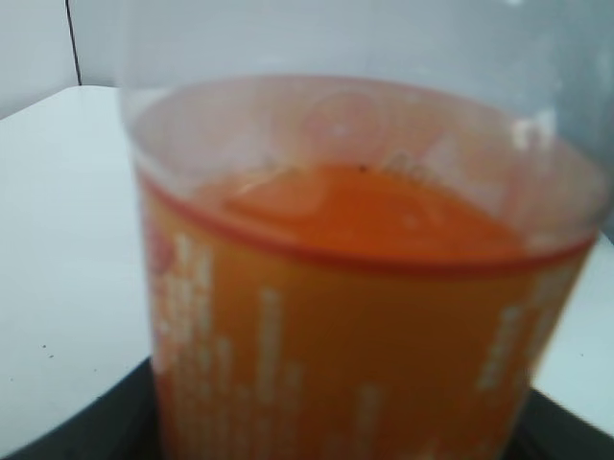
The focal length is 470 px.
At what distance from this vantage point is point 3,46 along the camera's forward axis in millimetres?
537

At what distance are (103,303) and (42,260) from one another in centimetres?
6.1

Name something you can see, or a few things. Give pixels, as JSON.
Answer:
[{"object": "bottle", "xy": [355, 307]}]

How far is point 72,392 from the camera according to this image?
0.673 feet

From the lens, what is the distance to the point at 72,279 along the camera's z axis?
0.895ft

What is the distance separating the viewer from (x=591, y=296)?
30.3 centimetres

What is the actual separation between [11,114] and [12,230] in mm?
323

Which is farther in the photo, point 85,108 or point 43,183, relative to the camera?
point 85,108

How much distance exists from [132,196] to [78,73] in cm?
40.6

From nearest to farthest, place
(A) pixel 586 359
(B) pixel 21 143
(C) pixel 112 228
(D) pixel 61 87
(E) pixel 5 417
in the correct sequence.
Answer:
1. (E) pixel 5 417
2. (A) pixel 586 359
3. (C) pixel 112 228
4. (B) pixel 21 143
5. (D) pixel 61 87

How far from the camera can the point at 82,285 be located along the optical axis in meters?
0.269

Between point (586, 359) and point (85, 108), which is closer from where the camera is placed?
point (586, 359)

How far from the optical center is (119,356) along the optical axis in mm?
224

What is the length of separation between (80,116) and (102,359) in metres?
0.401

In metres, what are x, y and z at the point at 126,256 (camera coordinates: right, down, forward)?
(-0.114, 0.027, 0.300)

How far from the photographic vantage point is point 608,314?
0.941 ft

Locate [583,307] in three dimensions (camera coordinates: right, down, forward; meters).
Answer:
(0.170, 0.057, 0.293)

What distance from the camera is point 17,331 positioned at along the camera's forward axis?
9.20 inches
